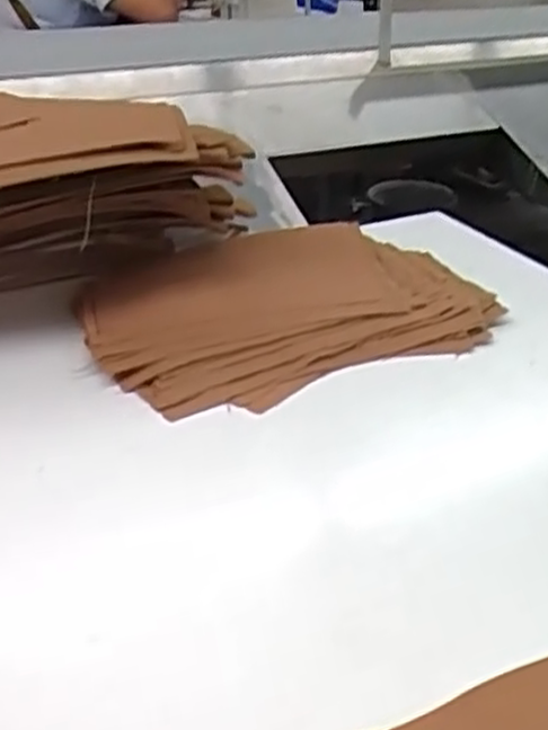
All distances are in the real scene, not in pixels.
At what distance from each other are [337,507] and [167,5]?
1.829 meters

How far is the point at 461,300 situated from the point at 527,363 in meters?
0.068

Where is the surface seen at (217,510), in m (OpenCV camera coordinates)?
(-0.029, 0.074, 0.429)

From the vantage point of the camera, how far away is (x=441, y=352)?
51.9 cm

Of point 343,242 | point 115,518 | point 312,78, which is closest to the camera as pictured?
point 115,518

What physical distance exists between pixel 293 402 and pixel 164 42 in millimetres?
888

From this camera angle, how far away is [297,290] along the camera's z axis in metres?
0.543

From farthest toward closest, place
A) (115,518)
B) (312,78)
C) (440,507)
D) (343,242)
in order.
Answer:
(312,78) > (343,242) > (440,507) > (115,518)

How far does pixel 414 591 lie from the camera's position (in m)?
0.447

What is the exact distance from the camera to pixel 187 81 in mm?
1002

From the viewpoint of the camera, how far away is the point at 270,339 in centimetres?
50.5

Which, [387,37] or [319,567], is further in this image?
[387,37]

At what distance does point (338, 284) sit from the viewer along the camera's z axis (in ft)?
1.815

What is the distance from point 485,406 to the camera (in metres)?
0.488

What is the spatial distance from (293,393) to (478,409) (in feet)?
0.356

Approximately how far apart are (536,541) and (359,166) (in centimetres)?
71.3

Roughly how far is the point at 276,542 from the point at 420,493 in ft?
0.283

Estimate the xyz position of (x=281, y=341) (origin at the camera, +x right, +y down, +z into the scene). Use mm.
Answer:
(4, -14, 504)

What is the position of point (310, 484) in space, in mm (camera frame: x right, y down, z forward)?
(20, 64, 447)

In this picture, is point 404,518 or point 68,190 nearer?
point 404,518

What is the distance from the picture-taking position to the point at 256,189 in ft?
2.926

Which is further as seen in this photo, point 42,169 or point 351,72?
point 351,72

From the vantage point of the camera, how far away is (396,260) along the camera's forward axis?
0.598 metres
